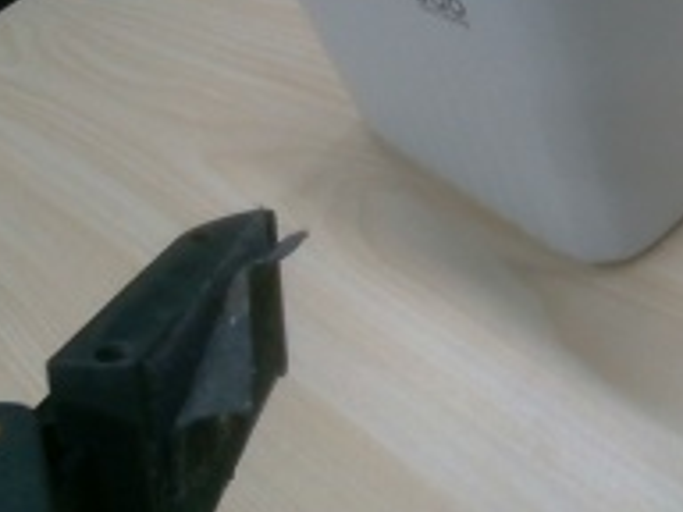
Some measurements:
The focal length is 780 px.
The estimated depth of point (542,353) from the camera is 22.1 centimeters.
The distance of point (435,58) from point (485,272) is about 7.5 centimeters.
As the crow flies, point (204,261) to point (222,19) is 36.2 centimeters.
From the camera's viewpoint, the closer of point (478,16) and point (485,272) is point (478,16).
Comparing point (204,261) with point (222,19), the nearer to the camera is point (204,261).
